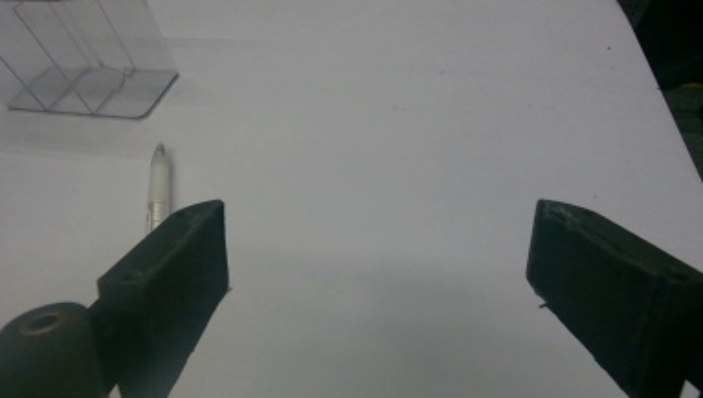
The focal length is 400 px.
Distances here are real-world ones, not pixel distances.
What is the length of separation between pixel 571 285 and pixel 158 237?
3.34 inches

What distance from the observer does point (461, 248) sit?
19.9 cm

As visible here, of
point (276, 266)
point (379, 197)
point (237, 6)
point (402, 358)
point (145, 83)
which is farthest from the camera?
point (237, 6)

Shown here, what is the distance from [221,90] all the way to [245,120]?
42 millimetres

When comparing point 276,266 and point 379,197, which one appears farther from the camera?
point 379,197

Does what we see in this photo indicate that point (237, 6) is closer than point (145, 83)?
No

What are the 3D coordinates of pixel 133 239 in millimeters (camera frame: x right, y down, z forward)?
(-119, 22, 213)

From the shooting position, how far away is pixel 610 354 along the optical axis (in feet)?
0.248

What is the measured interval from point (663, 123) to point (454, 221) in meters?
0.149

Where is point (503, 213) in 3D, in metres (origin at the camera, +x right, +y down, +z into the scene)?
(0.079, 0.008, 0.210)

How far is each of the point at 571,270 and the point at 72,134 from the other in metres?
0.313

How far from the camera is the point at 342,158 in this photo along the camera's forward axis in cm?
24.1

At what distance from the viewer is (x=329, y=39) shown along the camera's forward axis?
0.324 metres

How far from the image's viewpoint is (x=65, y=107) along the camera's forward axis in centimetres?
28.6

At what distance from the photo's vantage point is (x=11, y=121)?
0.287m

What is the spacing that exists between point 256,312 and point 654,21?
1.270 m

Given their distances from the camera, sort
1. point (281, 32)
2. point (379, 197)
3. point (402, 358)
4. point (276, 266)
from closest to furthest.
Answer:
point (402, 358)
point (276, 266)
point (379, 197)
point (281, 32)

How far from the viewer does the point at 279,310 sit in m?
0.184

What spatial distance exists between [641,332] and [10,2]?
1.052 ft

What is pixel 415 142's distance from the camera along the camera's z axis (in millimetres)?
246

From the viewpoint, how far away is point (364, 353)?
171 millimetres

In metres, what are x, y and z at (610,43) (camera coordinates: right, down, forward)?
(0.189, -0.114, 0.294)

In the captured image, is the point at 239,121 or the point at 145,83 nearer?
the point at 239,121
